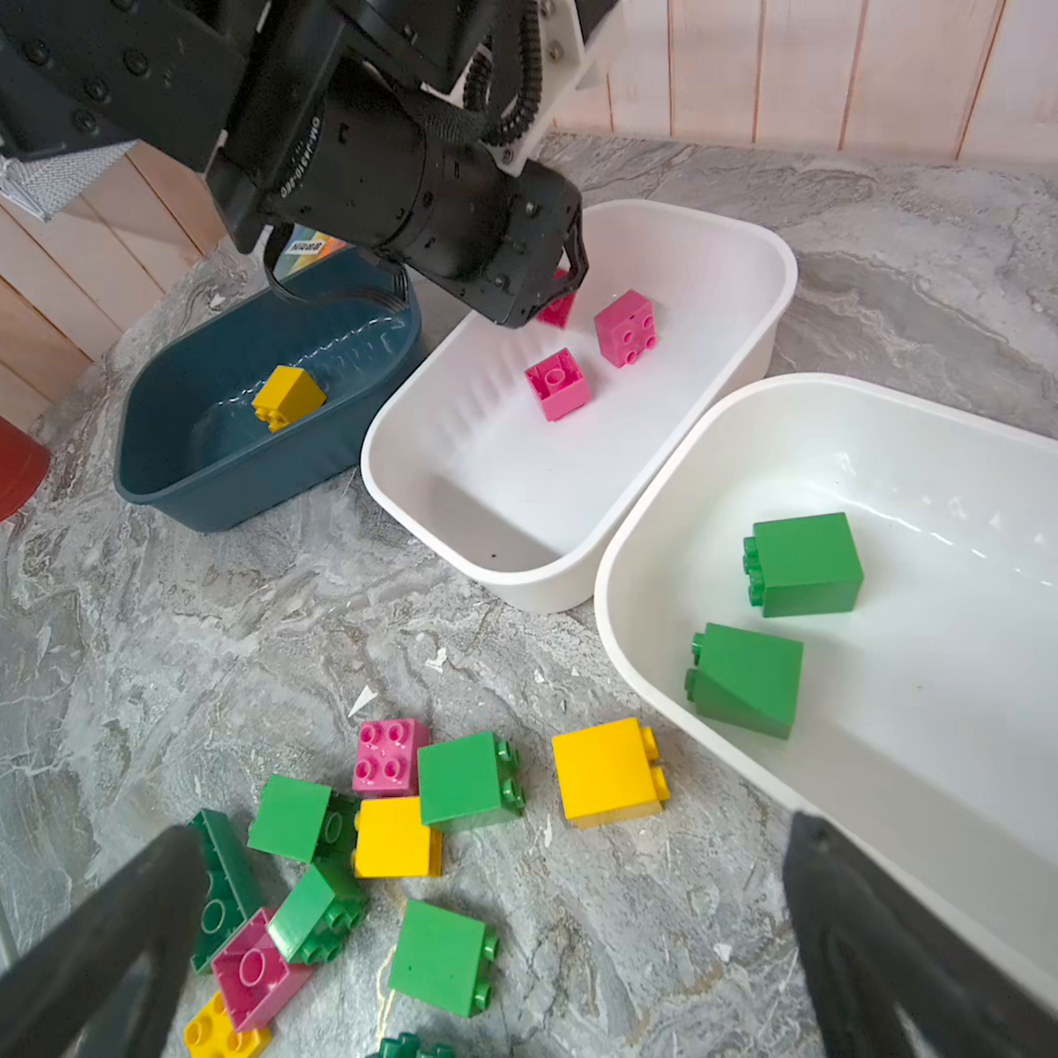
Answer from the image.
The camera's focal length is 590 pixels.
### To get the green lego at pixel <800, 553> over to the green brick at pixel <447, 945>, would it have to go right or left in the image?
left

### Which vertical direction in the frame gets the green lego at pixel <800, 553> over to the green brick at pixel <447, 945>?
down

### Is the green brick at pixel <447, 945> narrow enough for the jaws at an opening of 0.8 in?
No.

